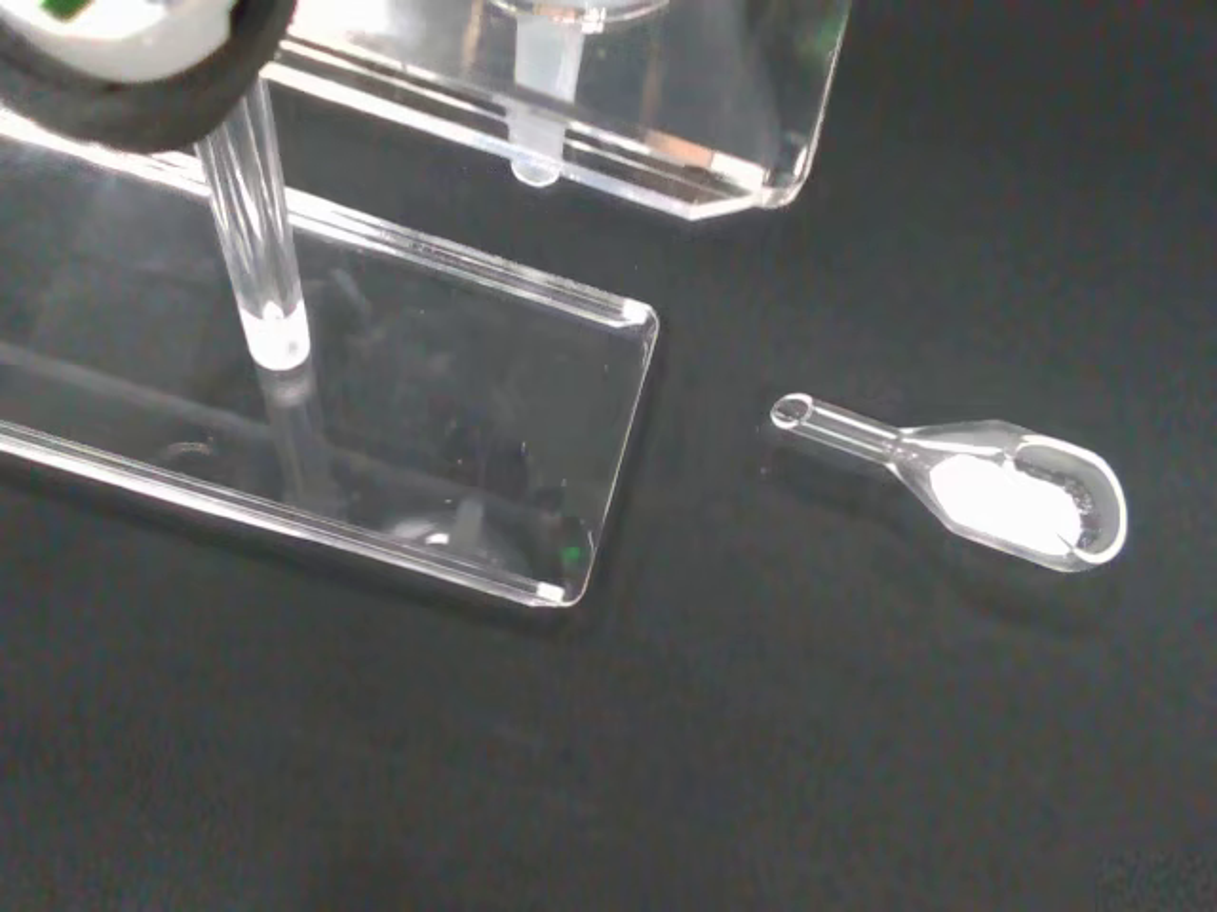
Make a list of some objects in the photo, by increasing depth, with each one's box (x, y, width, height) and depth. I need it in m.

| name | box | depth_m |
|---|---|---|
| clear acrylic stand | [266, 0, 584, 218] | 0.154 |
| translucent plastic tube | [198, 80, 112, 290] | 0.233 |
| clear acrylic stand | [0, 87, 658, 521] | 0.326 |
| clear glass scoop | [770, 393, 358, 179] | 0.344 |

